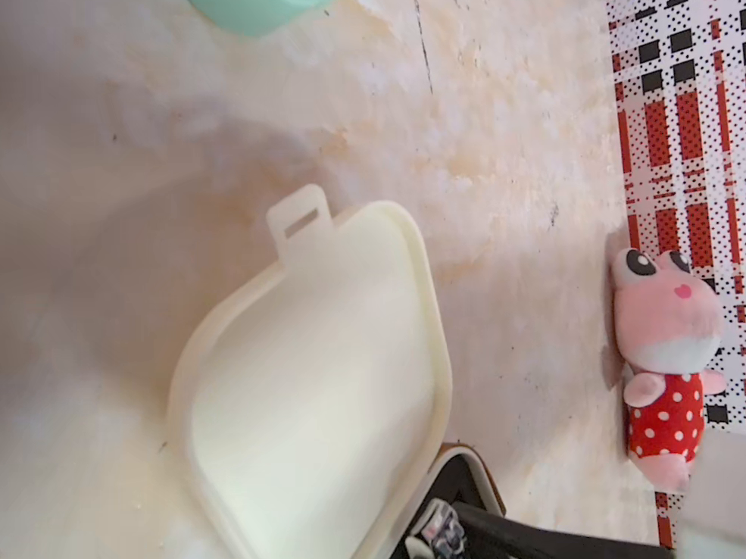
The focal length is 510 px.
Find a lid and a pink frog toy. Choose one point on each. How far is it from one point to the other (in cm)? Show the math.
Lid: at (310, 382), depth ~ 16.7 cm
Pink frog toy: at (669, 313), depth ~ 43.5 cm
Offset across the image ~ 23.9 cm
Depth offset = 43.5 - 16.7 = 26.8 cm
Distance = sqrt(offset across the image**2 + depth offset**2) = sqrt(23.9**2 + 26.8**2) = 35.9 cm
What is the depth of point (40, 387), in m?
0.12
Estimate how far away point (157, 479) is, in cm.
13.8
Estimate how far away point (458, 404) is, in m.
0.26
